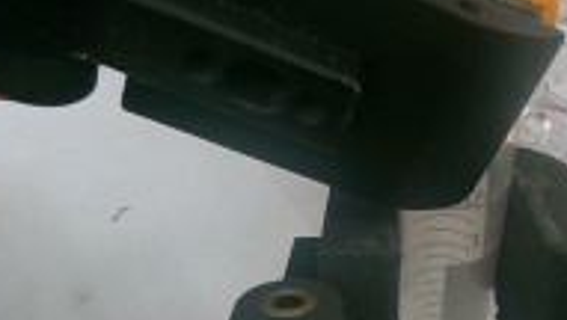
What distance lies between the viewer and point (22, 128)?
312 mm

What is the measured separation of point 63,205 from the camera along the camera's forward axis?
27.0cm

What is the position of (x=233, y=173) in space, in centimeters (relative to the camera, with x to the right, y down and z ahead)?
(-1.9, 0.6, 27.4)

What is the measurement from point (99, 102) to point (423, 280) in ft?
0.847

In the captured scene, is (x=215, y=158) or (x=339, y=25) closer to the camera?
(x=339, y=25)

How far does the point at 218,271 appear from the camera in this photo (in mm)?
234

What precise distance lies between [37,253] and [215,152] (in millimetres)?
78

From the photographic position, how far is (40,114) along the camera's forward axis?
318 millimetres

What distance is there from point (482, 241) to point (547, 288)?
0.045 ft

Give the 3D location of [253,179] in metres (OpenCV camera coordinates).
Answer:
(-0.011, 0.008, 0.269)

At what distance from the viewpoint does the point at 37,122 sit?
0.313 metres

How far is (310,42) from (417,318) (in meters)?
0.051

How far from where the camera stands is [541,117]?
6.61 inches

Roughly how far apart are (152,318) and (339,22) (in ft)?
0.598

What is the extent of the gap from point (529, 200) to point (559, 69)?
0.119 m

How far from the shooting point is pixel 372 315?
0.075m

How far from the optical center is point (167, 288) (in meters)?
0.232

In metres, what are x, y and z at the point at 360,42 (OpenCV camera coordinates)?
(0.007, -0.011, 0.061)

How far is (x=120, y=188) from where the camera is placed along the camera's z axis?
0.900 feet
